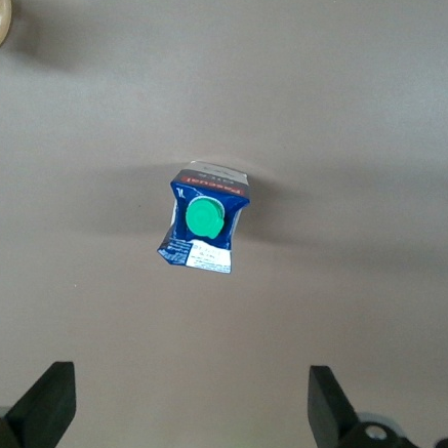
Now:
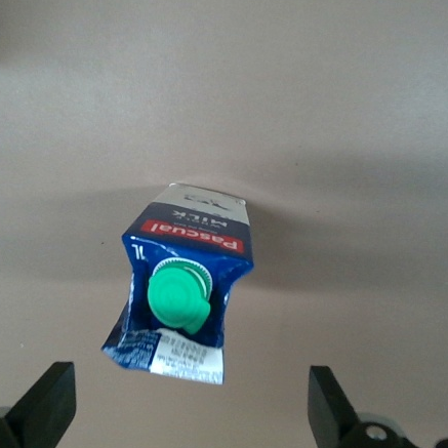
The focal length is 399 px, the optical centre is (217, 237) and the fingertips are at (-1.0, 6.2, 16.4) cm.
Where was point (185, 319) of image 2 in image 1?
[208, 230]
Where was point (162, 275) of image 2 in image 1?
[195, 205]
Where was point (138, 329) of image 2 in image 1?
[179, 239]
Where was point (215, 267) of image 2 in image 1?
[227, 202]
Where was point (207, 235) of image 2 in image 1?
[221, 185]
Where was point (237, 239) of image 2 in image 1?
[240, 189]
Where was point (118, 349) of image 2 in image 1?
[167, 250]
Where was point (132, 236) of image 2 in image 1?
[177, 183]
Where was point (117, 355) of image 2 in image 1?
[166, 254]
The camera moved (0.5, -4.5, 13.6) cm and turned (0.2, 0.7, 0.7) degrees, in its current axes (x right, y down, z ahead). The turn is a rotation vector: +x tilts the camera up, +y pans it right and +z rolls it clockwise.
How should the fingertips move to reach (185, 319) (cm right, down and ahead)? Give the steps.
Same point in image 1: (208, 230)
Lens distortion: small
With the camera's turn undone = (208, 230) rotated by (-0.2, -0.7, -0.7) degrees = (203, 232)
Shift in y = 232 − 319 = -87 px
Pixels from centre = 232 − 237 = -5 px
Depth = (focal length × move down − pixels from centre × move ahead) / shift = (399 × (-4.5) − (-5) × 13.6) / (-87) = (-1795.5 − (-68)) / (-87) = -1727.5 / (-87) = 19.9 cm
Right of the camera = (x − centre x) × depth / focal length = (185 − 217) × 19.9 / 399 = -1.6 cm
Down from the camera = (y − centre y) × depth / focal length = (319 − 237) × 19.9 / 399 = 4.1 cm
From the fingertips = (right, down, depth) − fingertips = (-1.6, 4.1, 19.9) − (-1.0, 6.2, 16.4) = (-0.6, -2.1, 3.5) cm
Between the fingers? no
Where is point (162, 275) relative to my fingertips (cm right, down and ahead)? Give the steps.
Same point in image 1: (195, 205)
Lens distortion: small
With the camera's turn undone = (195, 205) rotated by (-0.2, -0.7, -0.7) degrees = (190, 207)
Shift in y = 207 − 275 = -68 px
Pixels from centre = 207 − 237 = -30 px
Depth = (focal length × move down − pixels from centre × move ahead) / shift = (399 × (-4.5) − (-30) × 13.6) / (-68) = (-1795.5 − (-408)) / (-68) = -1387.5 / (-68) = 20.4 cm
Right of the camera = (x − centre x) × depth / focal length = (162 − 217) × 20.4 / 399 = -2.8 cm
Down from the camera = (y − centre y) × depth / focal length = (275 − 237) × 20.4 / 399 = 1.9 cm
From the fingertips = (right, down, depth) − fingertips = (-2.8, 1.9, 20.4) − (-1.0, 6.2, 16.4) = (-1.8, -4.3, 4.0) cm
Between the fingers? no
